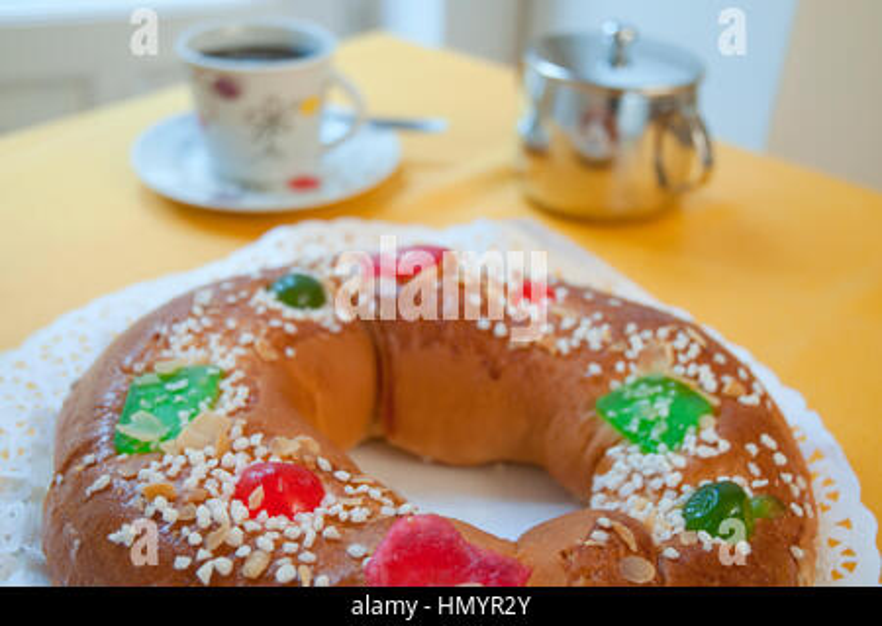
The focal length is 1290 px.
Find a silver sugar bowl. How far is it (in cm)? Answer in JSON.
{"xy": [610, 124], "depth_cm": 61.0}
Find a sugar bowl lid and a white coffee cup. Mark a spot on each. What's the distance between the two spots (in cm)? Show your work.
Sugar bowl lid: at (614, 61), depth: about 62.1 cm
White coffee cup: at (265, 99), depth: about 62.0 cm
Offset in the image plane: about 16.8 cm
Depth offset = 62.1 - 62.0 = 0.1 cm
Straight-line distance = sqrt(offset in the image plane^2 + depth offset^2) = sqrt(16.8^2 + 0.1^2) = 16.8 cm
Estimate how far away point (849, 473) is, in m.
0.493
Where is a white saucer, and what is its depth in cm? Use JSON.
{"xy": [204, 189], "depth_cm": 64.9}
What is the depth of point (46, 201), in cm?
64.9
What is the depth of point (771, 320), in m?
0.586
